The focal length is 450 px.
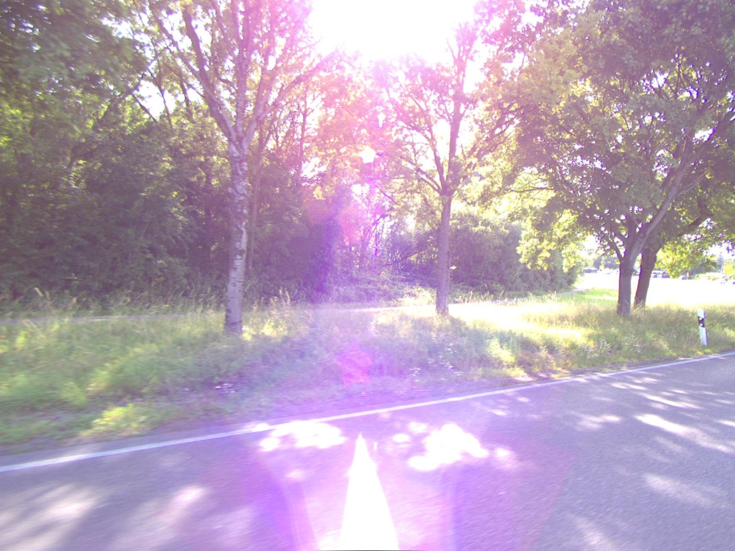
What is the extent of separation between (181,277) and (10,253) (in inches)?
211

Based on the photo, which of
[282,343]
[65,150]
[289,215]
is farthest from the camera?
[289,215]

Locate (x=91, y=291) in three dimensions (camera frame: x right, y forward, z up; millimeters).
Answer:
(-11074, 18280, -635)

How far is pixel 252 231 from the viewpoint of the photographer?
20712mm

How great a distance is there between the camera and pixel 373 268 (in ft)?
114

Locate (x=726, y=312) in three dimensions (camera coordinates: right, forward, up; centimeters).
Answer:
(1419, 1770, -143)

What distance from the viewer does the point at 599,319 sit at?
1442cm

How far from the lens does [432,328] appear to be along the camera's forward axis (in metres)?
11.3

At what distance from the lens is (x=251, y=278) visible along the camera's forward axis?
19.9 meters

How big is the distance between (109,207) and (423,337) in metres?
14.0

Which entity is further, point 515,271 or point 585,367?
point 515,271

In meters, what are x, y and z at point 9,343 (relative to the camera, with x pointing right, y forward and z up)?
(-5.66, 7.21, -1.03)

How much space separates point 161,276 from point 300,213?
8879 mm

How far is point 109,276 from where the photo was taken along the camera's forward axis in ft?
55.8

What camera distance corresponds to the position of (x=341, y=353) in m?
8.05

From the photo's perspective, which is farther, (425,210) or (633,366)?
(425,210)

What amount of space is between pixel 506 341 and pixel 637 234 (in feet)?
32.2

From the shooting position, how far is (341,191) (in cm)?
2450

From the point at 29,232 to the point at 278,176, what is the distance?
12715 mm

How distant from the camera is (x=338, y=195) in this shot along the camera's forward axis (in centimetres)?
2336

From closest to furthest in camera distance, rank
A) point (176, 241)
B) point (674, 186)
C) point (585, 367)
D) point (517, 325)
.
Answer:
point (585, 367) → point (517, 325) → point (674, 186) → point (176, 241)

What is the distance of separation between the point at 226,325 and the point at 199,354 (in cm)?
310

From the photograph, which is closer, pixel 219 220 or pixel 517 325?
pixel 517 325
